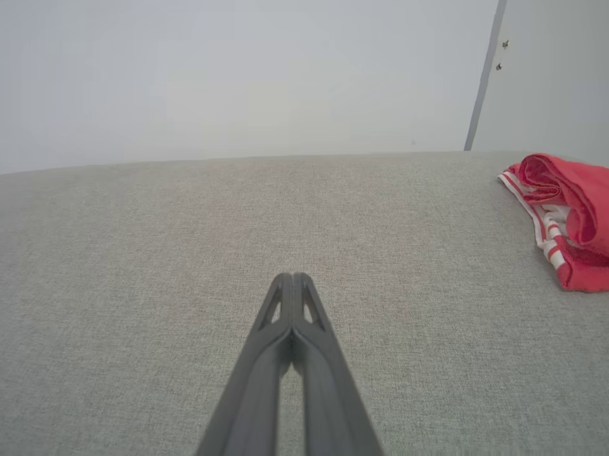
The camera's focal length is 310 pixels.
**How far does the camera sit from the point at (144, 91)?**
0.604 m

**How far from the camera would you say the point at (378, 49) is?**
0.557 m

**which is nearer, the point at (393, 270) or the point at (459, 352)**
the point at (459, 352)

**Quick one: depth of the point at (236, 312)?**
0.214 m

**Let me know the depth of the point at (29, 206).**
0.352 m

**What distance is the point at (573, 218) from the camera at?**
0.240 m

